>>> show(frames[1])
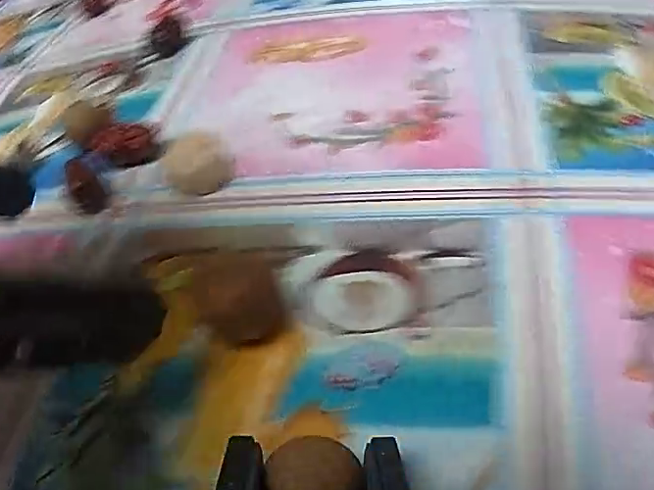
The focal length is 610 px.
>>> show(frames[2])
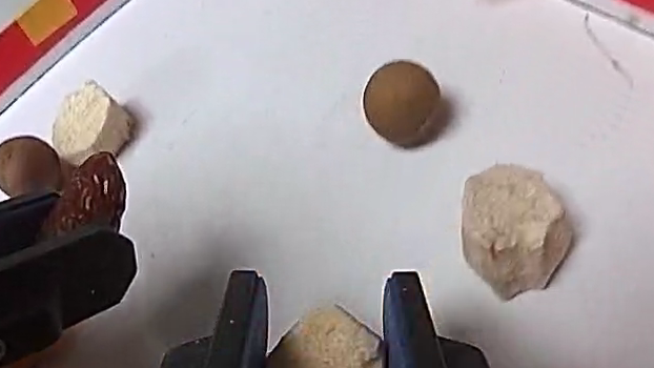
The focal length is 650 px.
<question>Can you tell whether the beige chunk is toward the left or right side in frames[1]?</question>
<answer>left</answer>
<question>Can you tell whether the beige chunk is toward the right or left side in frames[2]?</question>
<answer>right</answer>
